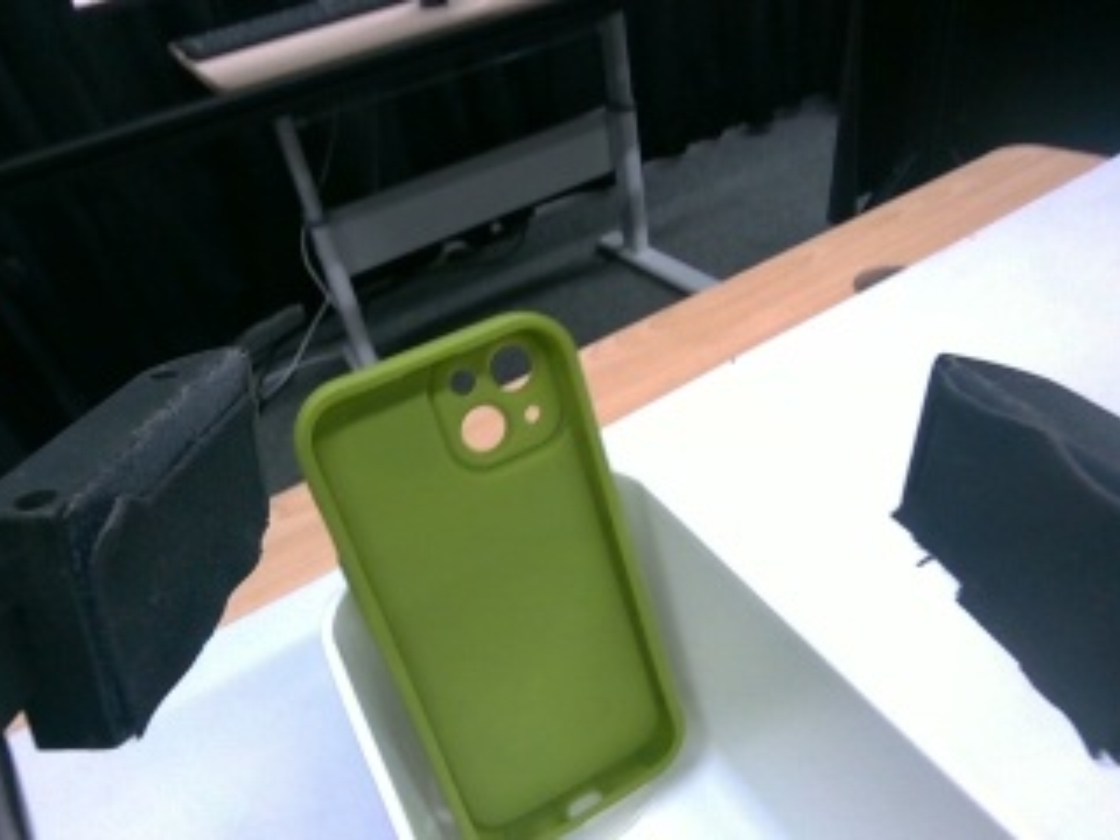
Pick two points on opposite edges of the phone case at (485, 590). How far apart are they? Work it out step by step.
True size ≈ 7.3 cm
Edge pixels: (374, 634), (625, 536)
Size in the image = √((625 - 374)² + (634 - 536)²) = 269 px
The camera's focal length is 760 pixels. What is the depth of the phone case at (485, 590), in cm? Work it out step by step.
Distance from the camera = focal length × true size / size in the image = 760 × 7.3 / 269 = 20.6 cm
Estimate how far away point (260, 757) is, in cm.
27.8
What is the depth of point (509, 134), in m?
2.123
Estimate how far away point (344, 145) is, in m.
1.761
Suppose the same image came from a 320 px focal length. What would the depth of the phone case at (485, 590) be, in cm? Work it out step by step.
Distance from the camera = focal length × true size / size in the image = 320 × 7.3 / 269 = 8.7 cm
